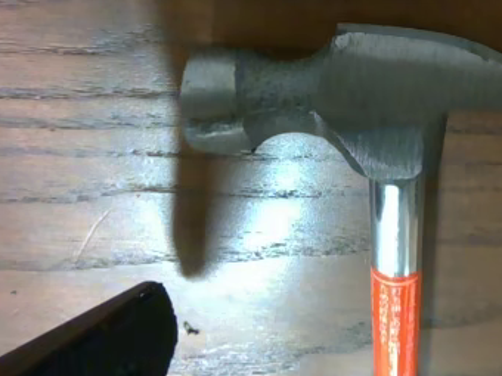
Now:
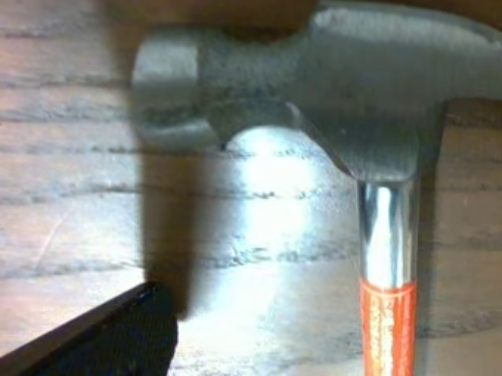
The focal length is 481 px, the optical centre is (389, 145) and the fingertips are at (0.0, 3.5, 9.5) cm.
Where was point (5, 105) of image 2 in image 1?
[59, 114]
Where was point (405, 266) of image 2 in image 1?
[411, 257]
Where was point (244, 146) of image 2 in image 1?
[268, 150]
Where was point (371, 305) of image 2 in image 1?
[380, 293]
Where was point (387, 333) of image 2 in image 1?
[395, 319]
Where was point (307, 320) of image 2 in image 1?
[321, 311]
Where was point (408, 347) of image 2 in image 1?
[413, 333]
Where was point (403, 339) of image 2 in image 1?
[409, 326]
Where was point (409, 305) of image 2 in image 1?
[415, 293]
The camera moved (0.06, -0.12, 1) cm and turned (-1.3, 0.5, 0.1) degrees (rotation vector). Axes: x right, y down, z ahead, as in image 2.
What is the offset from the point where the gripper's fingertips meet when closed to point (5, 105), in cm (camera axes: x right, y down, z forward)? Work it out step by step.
Same point in image 1: (59, 114)
Lens distortion: small
With the camera's turn undone = (59, 114) rotated by (1.3, -0.5, -0.1) degrees = (52, 103)
Shift in x = 52 − 5 = 47 px
Pixels from centre = 52 − 389 = -337 px
Depth = (focal length × move right − pixels from centre × move ahead) / shift = (481 × 0.06 − (-337) × 1) / 47 = (28.86 − (-337)) / 47 = 365.86 / 47 = 7.8 cm
Right of the camera = (x − centre x) × depth / focal length = (5 − 389) × 7.8 / 481 = -6.2 cm
Down from the camera = (y − centre y) × depth / focal length = (105 − 145) × 7.8 / 481 = -0.6 cm
From the fingertips = (right, down, depth) − fingertips = (-6.2, -0.6, 7.8) − (0.0, 3.5, 9.5) = (-6.2, -4.1, -1.7) cm
Between the fingers? no
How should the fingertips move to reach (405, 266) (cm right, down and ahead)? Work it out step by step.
Same point in image 1: (411, 257)
Lens distortion: small
With the camera's turn undone = (411, 257) rotated by (1.3, -0.5, -0.1) degrees = (407, 245)
Shift in y = 245 − 266 = -21 px
Pixels from centre = 245 − 145 = 100 px
Depth = (focal length × move down − pixels from centre × move ahead) / shift = (481 × (-0.12) − 100 × 1) / (-21) = (-57.72 − 100) / (-21) = -157.72 / (-21) = 7.5 cm
Right of the camera = (x − centre x) × depth / focal length = (405 − 389) × 7.5 / 481 = 0.2 cm
Down from the camera = (y − centre y) × depth / focal length = (266 − 145) × 7.5 / 481 = 1.9 cm
From the fingertips = (right, down, depth) − fingertips = (0.2, 1.9, 7.5) − (0.0, 3.5, 9.5) = (0.2, -1.6, -2.0) cm
Between the fingers? no
